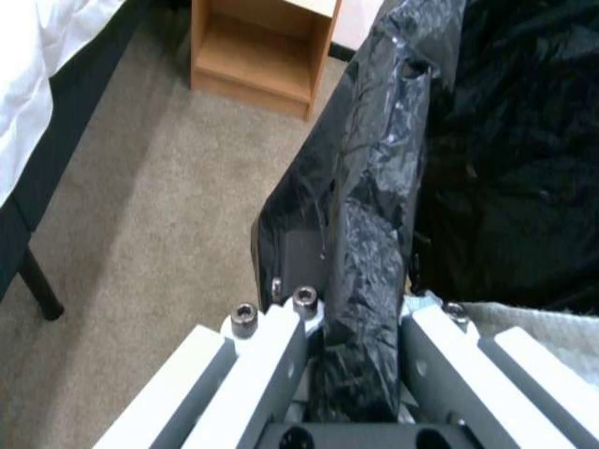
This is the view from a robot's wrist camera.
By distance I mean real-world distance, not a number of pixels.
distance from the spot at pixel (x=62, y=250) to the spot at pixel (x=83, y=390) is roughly twenty-two centimetres
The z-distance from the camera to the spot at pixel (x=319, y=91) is one hundred fourteen centimetres.
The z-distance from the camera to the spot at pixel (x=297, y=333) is nine centimetres.
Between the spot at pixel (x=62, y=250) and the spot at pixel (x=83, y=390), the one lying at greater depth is the spot at pixel (x=62, y=250).
